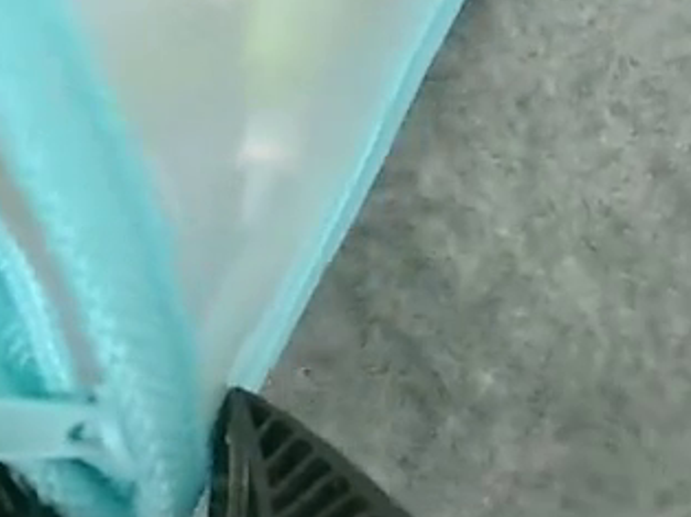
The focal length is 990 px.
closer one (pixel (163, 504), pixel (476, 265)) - pixel (163, 504)
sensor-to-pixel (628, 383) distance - 0.25m
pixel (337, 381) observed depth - 0.24m
